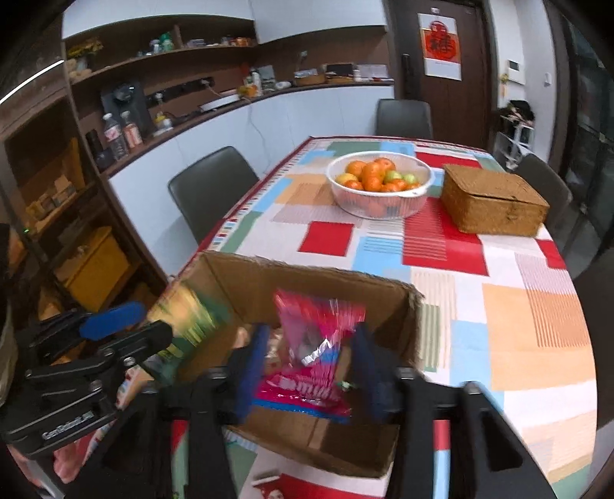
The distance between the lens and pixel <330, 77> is 59 in.
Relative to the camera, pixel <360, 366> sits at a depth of 3 in.
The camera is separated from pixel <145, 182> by 30 in.
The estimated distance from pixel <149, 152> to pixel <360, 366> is 43 in.
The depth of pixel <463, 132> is 66 in.
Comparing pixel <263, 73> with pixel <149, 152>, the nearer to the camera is pixel <149, 152>.
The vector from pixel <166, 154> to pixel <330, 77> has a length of 59 in.
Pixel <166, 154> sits 33 in from the camera.
